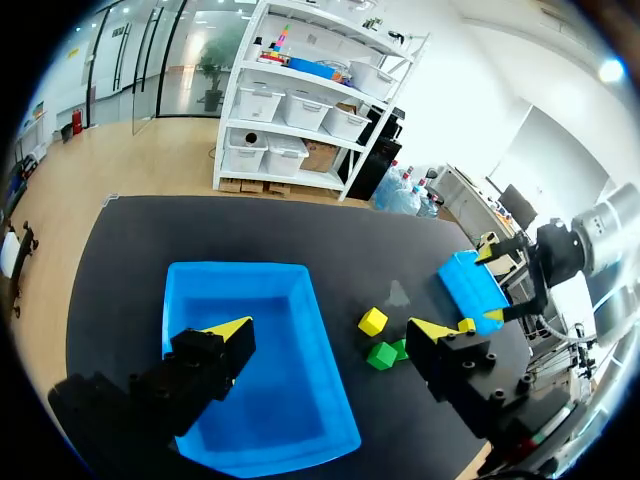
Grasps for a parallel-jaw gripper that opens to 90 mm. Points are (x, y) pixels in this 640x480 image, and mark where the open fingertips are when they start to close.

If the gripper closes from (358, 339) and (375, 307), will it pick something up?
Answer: Yes

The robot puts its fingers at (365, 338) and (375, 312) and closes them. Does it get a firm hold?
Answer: Yes

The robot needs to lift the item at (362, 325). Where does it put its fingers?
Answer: [[356, 314], [381, 333]]

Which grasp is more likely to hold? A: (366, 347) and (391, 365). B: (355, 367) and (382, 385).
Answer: A

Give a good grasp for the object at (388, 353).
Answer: [[363, 350], [392, 368]]

